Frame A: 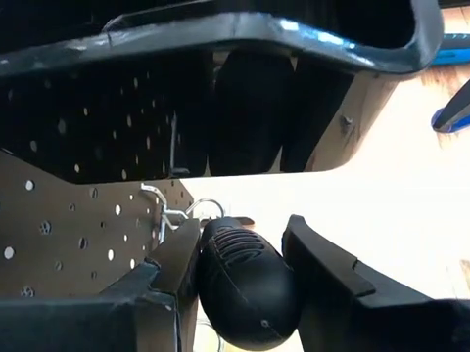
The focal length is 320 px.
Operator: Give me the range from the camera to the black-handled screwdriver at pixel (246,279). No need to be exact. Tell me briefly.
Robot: Roughly 8 cm from the viewpoint.
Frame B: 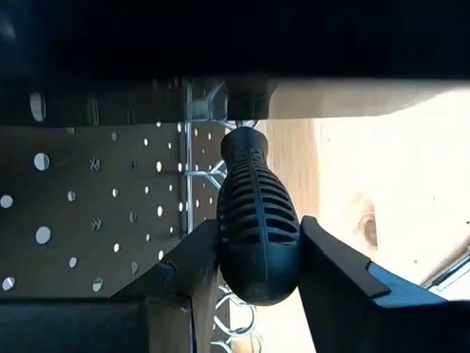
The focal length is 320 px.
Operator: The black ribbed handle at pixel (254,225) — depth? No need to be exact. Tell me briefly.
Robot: Its depth is about 9 cm.
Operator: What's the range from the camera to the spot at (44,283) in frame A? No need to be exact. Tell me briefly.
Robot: It's roughly 13 cm from the lens.
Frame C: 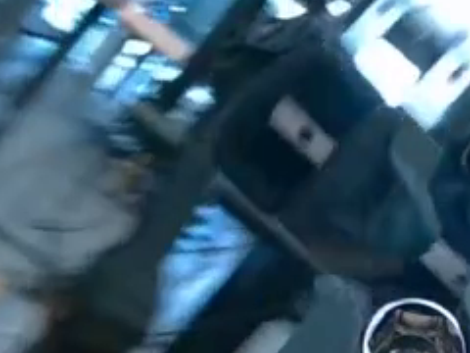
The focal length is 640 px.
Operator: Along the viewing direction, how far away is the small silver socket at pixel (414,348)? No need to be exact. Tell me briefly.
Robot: Roughly 9 cm.
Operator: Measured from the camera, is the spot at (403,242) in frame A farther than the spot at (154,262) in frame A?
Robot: yes
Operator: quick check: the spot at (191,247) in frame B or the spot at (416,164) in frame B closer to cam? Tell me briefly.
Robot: The spot at (191,247) in frame B, I think.
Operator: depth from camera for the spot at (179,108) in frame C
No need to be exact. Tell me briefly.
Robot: The spot at (179,108) in frame C sits about 112 cm away.
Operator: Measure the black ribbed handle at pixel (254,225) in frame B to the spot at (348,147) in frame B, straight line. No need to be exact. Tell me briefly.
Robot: I get 22 cm.
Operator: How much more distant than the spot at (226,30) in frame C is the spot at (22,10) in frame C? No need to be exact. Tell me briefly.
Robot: It's 77 cm farther away.
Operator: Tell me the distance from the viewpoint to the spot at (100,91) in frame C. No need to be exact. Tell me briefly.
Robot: The camera is 347 cm from the spot at (100,91) in frame C.
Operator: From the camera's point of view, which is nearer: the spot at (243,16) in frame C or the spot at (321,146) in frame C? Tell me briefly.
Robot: The nearer one is the spot at (321,146) in frame C.
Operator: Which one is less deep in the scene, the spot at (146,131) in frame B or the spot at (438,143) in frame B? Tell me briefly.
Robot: Going with the spot at (146,131) in frame B.
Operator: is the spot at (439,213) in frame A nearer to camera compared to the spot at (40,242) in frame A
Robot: no
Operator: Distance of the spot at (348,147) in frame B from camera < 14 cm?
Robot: no
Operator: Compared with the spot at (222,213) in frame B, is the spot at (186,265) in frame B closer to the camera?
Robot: yes
